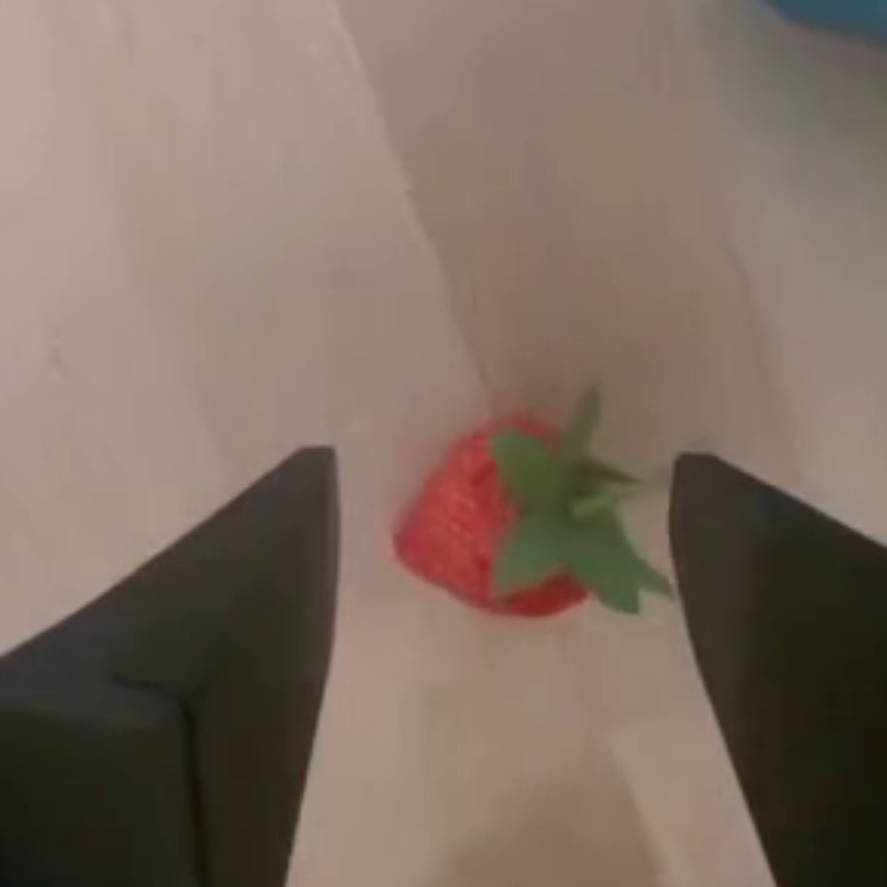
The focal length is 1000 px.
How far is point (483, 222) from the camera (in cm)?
17.1
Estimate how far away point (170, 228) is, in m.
0.174
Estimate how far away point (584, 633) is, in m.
0.183
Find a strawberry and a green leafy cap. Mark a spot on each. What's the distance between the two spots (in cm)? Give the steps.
Strawberry: at (507, 535), depth ≈ 16.9 cm
Green leafy cap: at (569, 489), depth ≈ 17.2 cm
Gap across the image ≈ 1.3 cm
Depth gap = 17.2 - 16.9 = 0.3 cm
Straight-line distance = √(gap across the image² + depth gap²) = √(1.3² + 0.3²) = 1.3 cm
